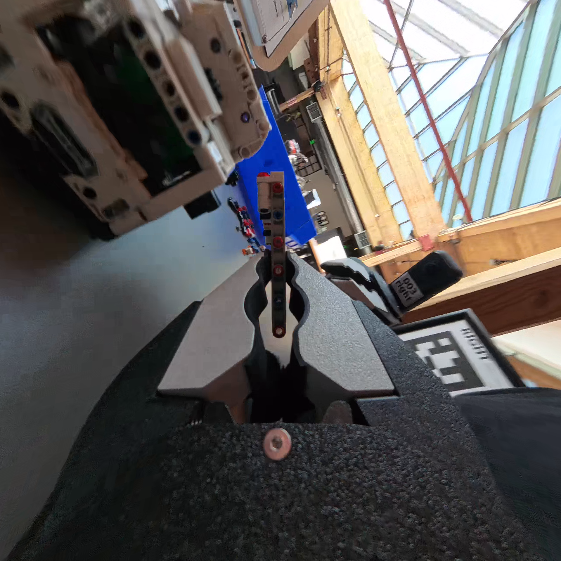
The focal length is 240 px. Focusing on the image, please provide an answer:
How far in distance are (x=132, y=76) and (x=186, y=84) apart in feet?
0.069

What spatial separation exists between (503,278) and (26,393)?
1023mm

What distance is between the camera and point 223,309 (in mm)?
92

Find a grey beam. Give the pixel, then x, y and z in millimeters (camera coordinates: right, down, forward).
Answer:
(278, 212), at (-1, -39, 134)

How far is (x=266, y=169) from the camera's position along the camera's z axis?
46.7 cm

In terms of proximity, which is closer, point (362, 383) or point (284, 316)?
point (362, 383)

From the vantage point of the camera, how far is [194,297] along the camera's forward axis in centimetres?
18.0

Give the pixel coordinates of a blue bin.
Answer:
(273, 166)

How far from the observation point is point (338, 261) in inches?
9.67

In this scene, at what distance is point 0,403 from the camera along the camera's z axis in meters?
0.069

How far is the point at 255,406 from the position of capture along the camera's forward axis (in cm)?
13.9

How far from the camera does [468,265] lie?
4.410 meters

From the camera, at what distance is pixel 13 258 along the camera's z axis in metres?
0.084

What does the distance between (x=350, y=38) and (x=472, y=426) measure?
6875mm

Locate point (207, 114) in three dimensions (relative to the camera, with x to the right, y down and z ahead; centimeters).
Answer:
(-2.9, -6.7, 9.5)

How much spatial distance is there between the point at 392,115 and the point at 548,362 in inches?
192.00

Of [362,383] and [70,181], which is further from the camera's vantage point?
[70,181]

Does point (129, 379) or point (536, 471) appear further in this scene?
point (536, 471)

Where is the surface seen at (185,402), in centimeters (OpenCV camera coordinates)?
(-2.5, 3.2, 6.1)
